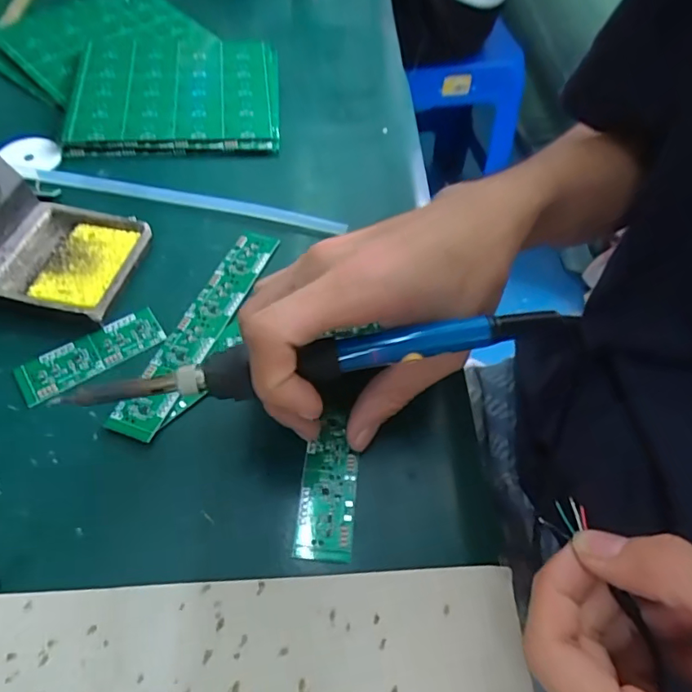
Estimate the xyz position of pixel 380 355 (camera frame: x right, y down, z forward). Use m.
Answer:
(0.014, 0.004, 0.213)

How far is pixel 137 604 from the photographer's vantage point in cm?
20.6

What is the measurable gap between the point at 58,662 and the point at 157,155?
1.003ft

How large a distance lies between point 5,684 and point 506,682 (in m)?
0.189

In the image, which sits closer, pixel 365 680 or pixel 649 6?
pixel 365 680

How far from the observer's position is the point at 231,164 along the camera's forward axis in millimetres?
376

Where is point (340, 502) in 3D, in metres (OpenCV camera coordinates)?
(-0.002, 0.071, 0.235)

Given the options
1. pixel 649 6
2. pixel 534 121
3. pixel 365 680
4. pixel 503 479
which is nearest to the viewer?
pixel 365 680

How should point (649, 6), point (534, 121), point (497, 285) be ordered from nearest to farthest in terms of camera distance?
point (497, 285)
point (649, 6)
point (534, 121)

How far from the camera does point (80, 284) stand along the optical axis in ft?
0.915

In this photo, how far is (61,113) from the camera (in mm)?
386

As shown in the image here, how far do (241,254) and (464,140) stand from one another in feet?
4.748

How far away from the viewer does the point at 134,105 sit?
37.5cm

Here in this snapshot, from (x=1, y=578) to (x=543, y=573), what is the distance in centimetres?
21.4

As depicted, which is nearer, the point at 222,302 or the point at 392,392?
the point at 392,392

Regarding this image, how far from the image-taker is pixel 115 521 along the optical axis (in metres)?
0.227

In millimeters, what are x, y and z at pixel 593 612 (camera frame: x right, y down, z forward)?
(88, 94, 184)

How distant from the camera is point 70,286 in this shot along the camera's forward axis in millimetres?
277

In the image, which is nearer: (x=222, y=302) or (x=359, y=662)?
(x=359, y=662)

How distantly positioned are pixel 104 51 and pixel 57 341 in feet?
0.872

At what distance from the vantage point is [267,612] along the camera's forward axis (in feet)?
0.686

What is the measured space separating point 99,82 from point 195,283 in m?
0.200

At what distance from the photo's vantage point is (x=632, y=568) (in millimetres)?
171
